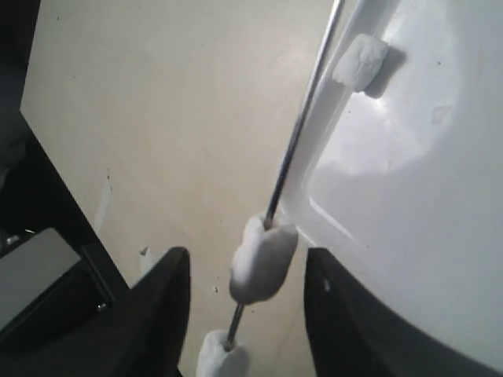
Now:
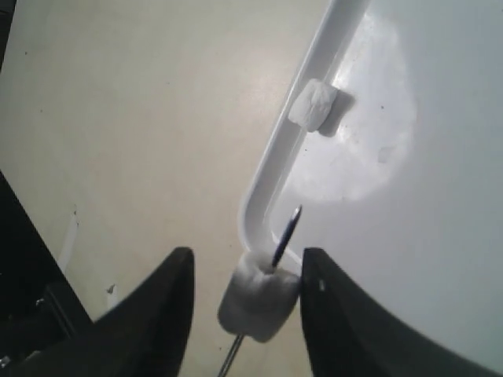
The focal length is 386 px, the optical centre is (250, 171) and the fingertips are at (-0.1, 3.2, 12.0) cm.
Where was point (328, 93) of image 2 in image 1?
[378, 49]
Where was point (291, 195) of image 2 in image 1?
[332, 158]
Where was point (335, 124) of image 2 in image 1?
[385, 83]
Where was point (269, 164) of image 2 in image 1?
[309, 127]
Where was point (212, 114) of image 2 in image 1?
[248, 76]
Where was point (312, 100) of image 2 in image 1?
[360, 58]
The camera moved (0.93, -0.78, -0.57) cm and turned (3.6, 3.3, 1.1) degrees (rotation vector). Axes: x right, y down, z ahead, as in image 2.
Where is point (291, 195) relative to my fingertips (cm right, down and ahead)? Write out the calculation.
Same point in image 1: (332, 158)
Lens distortion: small
With the camera's turn undone = (332, 158) rotated by (-3.6, -3.3, -1.1) degrees = (309, 181)
Parallax in x = 309 - 291 = 18 px
Pixels from centre = 309 - 250 = 59 px
Depth = (focal length · move right - pixels from centre · move ahead) / parallax = (386 · 0.93 - 59 · (-0.57)) / 18 = (358.98 - (-33.63)) / 18 = 392.61 / 18 = 21.8 cm
Right of the camera = (x - centre x) · depth / focal length = (291 - 250) · 21.8 / 386 = 2.3 cm
Down from the camera = (y - centre y) · depth / focal length = (195 - 171) · 21.8 / 386 = 1.4 cm
From the fingertips = (right, down, depth) - fingertips = (2.3, 1.4, 21.8) - (-0.1, 3.2, 12.0) = (2.4, -1.8, 9.8) cm
Between the fingers? no
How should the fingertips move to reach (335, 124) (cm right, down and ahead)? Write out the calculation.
Same point in image 1: (385, 83)
Lens distortion: small, but the parallax is too slight for a reliable depth
Depth ≈ 21.1 cm
Right of the camera = (x - centre x) · depth / focal length = (335 - 250) · 21.1 / 386 = 4.6 cm
Down from the camera = (y - centre y) · depth / focal length = (124 - 171) · 21.1 / 386 = -2.6 cm
From the fingertips = (right, down, depth) - fingertips = (4.6, -2.6, 21.1) - (-0.1, 3.2, 12.0) = (4.7, -5.8, 9.1) cm
Between the fingers? no
